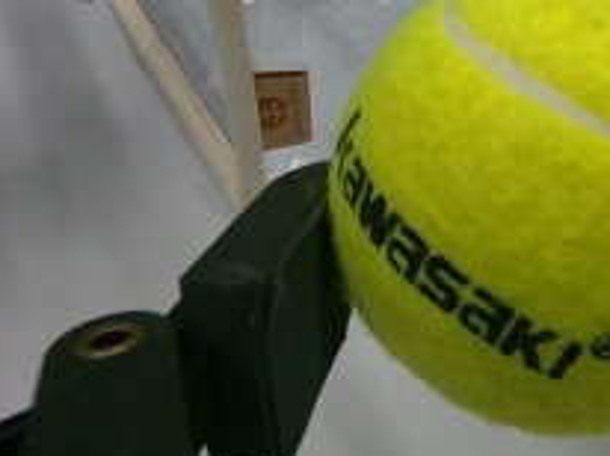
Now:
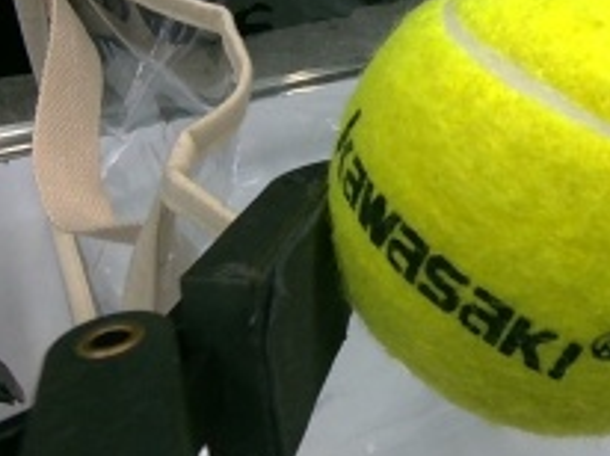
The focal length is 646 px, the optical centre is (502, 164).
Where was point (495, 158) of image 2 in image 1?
moved
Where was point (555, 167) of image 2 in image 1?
moved
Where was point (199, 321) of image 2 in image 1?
on the gripper
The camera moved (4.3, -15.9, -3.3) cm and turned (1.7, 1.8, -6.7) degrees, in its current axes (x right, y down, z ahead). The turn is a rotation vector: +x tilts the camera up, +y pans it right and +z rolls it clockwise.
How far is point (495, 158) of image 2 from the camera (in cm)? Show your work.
Match in image 1: it moved, so can't triangulate
Estimated depth ≈ 6.5 cm
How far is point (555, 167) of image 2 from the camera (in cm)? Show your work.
Match in image 1: it moved, so can't triangulate
Estimated depth ≈ 6.4 cm
